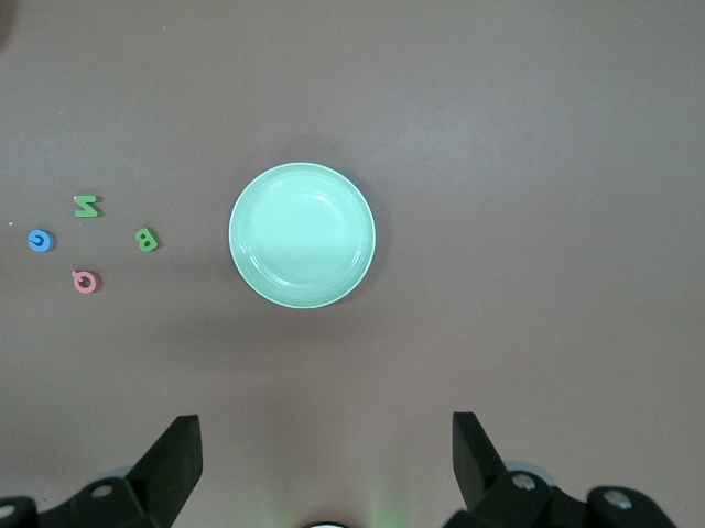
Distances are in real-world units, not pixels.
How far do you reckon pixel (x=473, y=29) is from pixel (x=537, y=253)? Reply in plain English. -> Somewhere around 0.311 meters.
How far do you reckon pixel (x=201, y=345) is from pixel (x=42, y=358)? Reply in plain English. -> Somewhere around 0.248 meters.
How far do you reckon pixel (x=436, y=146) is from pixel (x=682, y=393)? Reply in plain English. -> Somewhere around 0.517 meters.
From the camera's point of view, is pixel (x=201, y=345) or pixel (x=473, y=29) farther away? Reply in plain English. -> Pixel (x=201, y=345), it's more distant.
